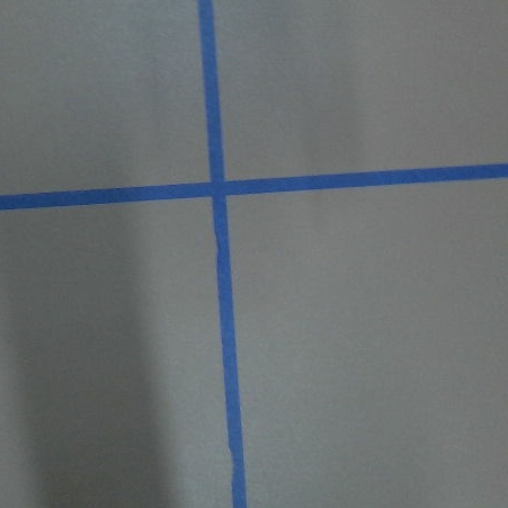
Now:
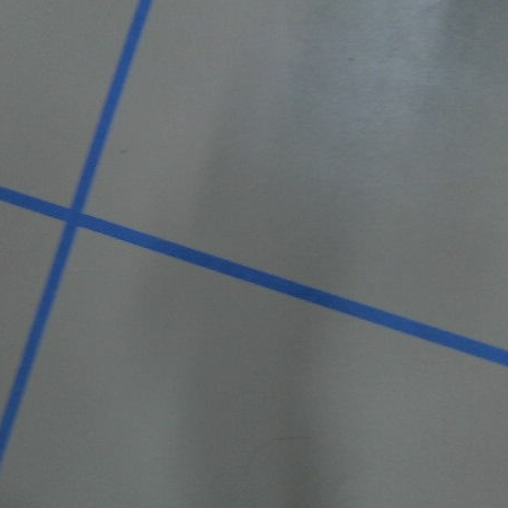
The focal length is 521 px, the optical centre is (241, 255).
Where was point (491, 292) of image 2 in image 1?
[66, 141]
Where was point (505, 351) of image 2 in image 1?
[98, 190]
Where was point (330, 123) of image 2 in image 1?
out of view
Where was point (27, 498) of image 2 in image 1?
out of view
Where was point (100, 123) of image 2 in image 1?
out of view
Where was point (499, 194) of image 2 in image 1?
[37, 48]
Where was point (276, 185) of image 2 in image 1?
out of view
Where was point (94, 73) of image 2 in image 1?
out of view
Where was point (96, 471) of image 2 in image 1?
out of view
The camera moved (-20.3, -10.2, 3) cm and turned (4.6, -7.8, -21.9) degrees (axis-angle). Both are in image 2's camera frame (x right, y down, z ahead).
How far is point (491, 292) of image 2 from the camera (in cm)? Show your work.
In image 1: (66, 141)
Lens distortion: small
Without the rotation = (66, 141) rotated by (-4.6, 7.8, 21.9) degrees = (187, 145)
Disparity in x = 187 - 491 = -304 px
Pixels from centre = 187 - 241 = -54 px
Depth = (focal length * move right - pixels from centre * move ahead) / disparity = (521 * (-20.3) - (-54) * 3) / (-304) = (-10576.3 - (-162)) / (-304) = -10414.3 / (-304) = 34.3 cm
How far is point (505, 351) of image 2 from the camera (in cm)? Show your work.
In image 1: (98, 190)
Lens distortion: small
Without the rotation = (98, 190) rotated by (-4.6, 7.8, 21.9) degrees = (197, 199)
Disparity in x = 197 - 505 = -308 px
Pixels from centre = 197 - 241 = -44 px
Depth = (focal length * move right - pixels from centre * move ahead) / disparity = (521 * (-20.3) - (-44) * 3) / (-308) = (-10576.3 - (-132)) / (-308) = -10444.3 / (-308) = 33.9 cm
